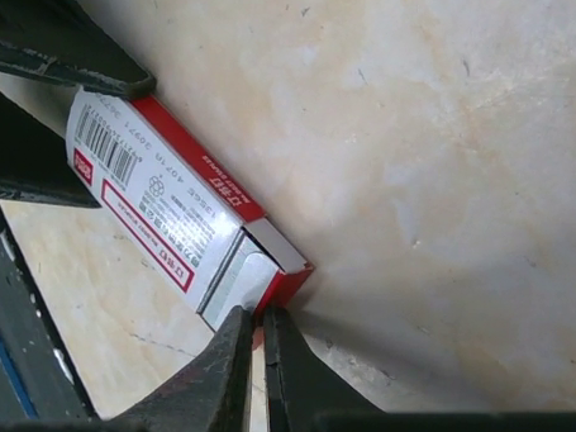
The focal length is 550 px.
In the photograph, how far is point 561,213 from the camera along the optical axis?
0.099m

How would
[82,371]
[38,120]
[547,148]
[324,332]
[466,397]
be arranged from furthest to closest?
[82,371] → [38,120] → [324,332] → [466,397] → [547,148]

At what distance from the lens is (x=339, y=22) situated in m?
0.118

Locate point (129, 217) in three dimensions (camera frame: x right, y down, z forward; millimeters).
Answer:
(-48, 0, 164)

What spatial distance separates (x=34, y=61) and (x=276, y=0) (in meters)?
0.067

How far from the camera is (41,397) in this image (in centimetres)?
28.0

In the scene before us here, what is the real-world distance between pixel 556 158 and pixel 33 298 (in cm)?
23.8

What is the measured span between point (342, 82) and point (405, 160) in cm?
2.2

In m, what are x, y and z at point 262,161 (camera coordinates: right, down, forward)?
(-0.007, -0.014, 0.142)

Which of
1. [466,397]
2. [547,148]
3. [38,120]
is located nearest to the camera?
[547,148]

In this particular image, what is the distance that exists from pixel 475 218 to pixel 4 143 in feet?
0.489

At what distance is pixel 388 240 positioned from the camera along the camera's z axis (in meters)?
0.123

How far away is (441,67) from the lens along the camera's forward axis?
106 mm

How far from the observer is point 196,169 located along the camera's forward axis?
0.480 ft

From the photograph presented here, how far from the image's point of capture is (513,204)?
10.4cm

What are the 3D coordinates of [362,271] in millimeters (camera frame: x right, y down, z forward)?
(18, 13, 130)

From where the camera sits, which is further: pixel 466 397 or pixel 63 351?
pixel 63 351

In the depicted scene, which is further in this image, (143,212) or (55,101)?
(55,101)

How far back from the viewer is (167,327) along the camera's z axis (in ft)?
0.626

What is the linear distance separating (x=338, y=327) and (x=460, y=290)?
3.6 cm

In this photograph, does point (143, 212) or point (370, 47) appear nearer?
point (370, 47)

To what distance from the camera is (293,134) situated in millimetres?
133

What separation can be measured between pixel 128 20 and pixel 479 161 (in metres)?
0.110
